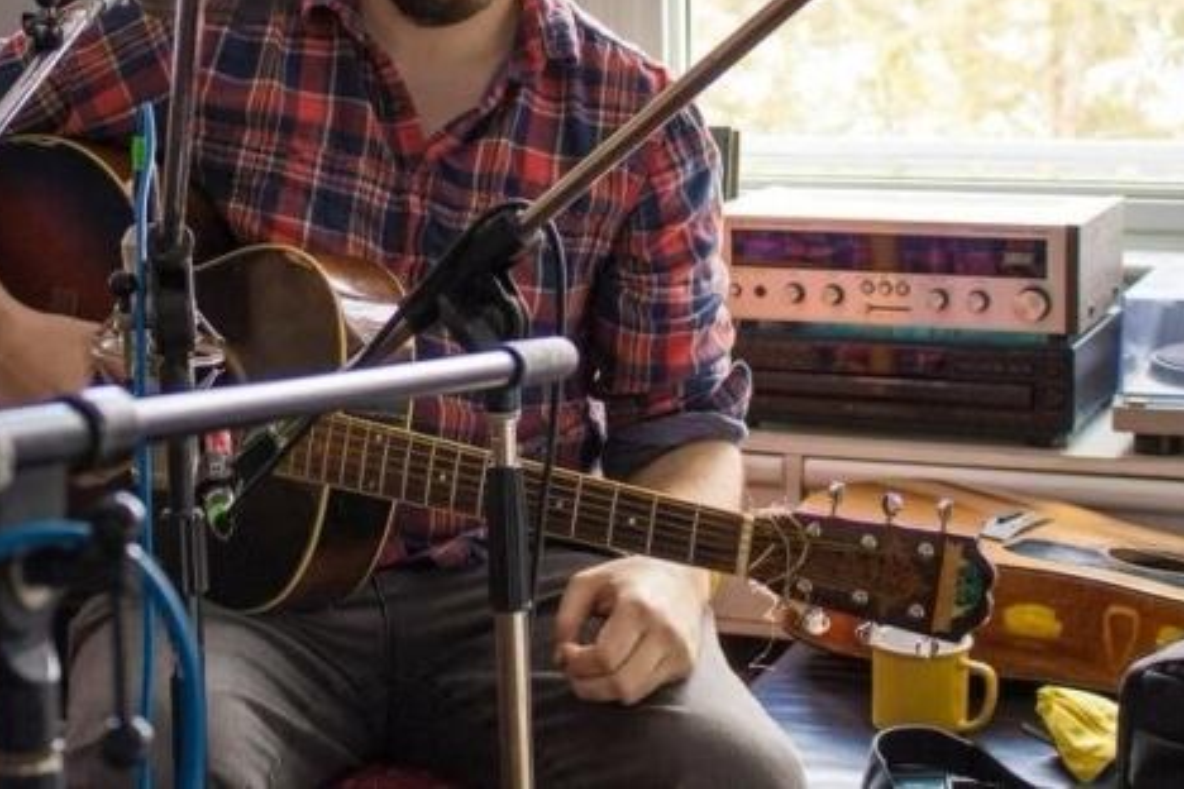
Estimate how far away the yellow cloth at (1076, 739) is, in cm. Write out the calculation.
Edge pixels: (1077, 688), (1077, 781)
Actual span ≈ 8.7 cm
Apparent span = 781 - 688 = 93 px
Focal length ≈ 2100 px
Distance = focal length · actual span / apparent span = 2100 · 8.7 / 93 = 196.5 cm
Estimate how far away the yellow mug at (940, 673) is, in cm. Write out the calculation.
Edge pixels: (870, 680), (999, 680)
Actual span ≈ 12.5 cm
Apparent span = 999 - 870 = 129 px
Distance = focal length · actual span / apparent span = 2100 · 12.5 / 129 = 203.5 cm
